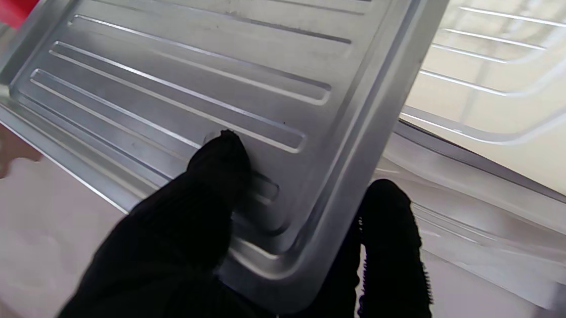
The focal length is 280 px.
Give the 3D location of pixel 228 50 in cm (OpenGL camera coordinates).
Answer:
(-2.9, 5.6, -14.0)

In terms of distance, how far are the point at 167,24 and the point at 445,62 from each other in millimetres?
336

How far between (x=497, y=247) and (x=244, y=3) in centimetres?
53.3

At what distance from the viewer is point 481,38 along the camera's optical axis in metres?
0.304

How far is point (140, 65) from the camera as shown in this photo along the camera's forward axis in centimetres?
15.0

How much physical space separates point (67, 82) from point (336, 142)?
0.164 m

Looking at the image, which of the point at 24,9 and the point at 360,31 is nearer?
the point at 360,31

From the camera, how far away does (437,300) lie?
0.441m

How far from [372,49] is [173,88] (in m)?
0.099

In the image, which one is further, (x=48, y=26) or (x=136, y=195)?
(x=48, y=26)

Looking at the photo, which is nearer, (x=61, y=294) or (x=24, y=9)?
(x=24, y=9)

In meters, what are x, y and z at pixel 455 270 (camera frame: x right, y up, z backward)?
(0.267, -0.174, -0.458)

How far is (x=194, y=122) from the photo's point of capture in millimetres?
134

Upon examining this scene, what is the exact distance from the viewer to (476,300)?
44.2 cm

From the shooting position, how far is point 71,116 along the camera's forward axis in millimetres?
149

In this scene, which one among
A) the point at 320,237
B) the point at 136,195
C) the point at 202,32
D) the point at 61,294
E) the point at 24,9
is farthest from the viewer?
the point at 61,294

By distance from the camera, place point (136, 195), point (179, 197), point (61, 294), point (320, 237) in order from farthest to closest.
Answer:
point (61, 294) > point (136, 195) > point (320, 237) > point (179, 197)

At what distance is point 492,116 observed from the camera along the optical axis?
1.335 ft

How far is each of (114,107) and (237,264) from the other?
0.111m

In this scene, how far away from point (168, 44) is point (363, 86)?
0.360 feet

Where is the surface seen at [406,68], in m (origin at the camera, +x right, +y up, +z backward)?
(0.048, 0.035, -0.113)

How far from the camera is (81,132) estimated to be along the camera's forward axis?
0.473 ft

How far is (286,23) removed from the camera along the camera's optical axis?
0.451 feet
